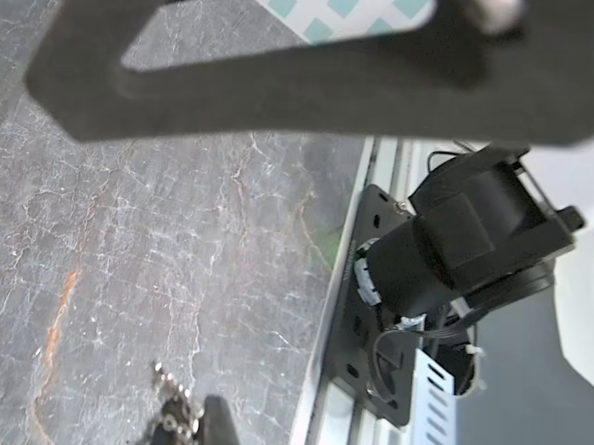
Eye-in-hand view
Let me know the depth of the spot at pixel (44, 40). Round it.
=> 6 cm, roughly.
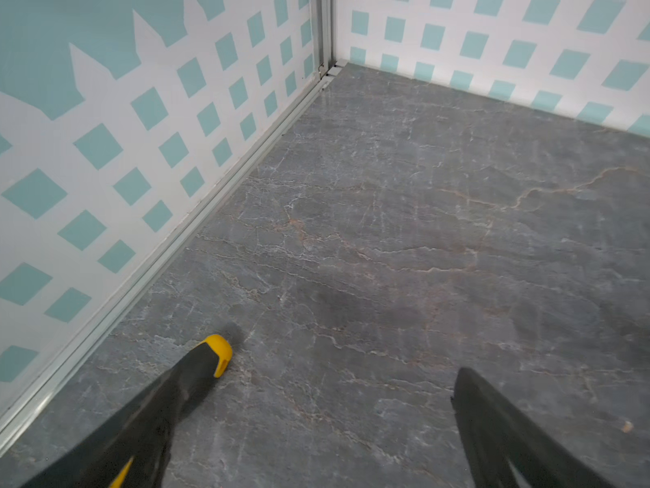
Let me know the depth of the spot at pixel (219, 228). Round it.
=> 29 cm, roughly.
